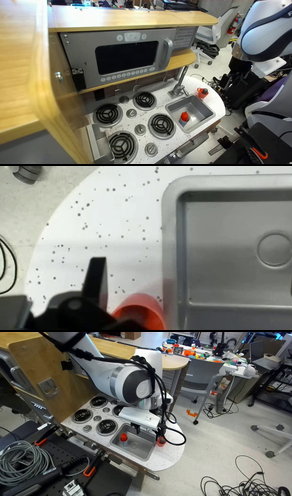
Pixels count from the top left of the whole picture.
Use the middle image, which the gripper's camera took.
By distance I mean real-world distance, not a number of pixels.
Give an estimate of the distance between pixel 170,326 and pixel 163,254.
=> 7.9 cm
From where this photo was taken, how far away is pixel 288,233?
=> 40.0 cm
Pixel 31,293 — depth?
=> 39.3 cm
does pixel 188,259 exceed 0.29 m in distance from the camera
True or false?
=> true
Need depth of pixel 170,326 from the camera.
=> 37.3 cm
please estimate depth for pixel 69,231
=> 36.8 cm
